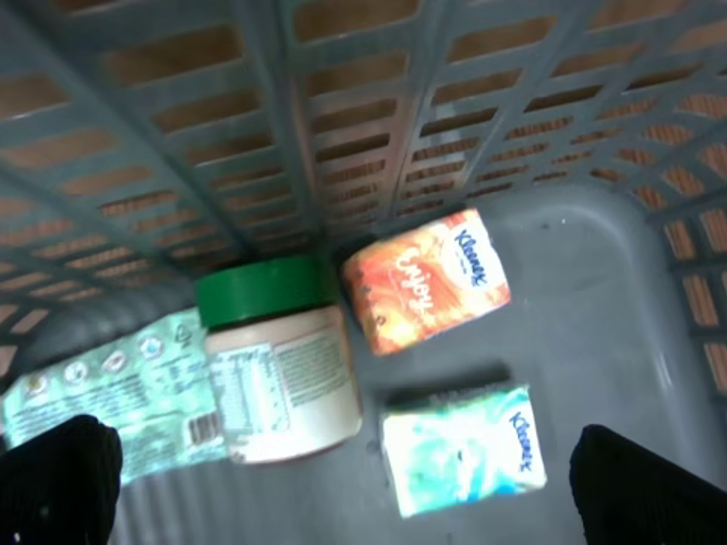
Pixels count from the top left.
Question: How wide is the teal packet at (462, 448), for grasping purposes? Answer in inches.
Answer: 2.1 inches.

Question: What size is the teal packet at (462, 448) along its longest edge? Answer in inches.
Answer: 2.9 inches.

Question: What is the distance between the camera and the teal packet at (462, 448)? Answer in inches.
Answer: 9.5 inches.

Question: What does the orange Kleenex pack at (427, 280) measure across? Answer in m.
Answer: 0.053 meters.

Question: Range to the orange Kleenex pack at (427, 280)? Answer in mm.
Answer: 252 millimeters.

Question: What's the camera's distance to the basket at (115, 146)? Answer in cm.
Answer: 12.2 centimeters.

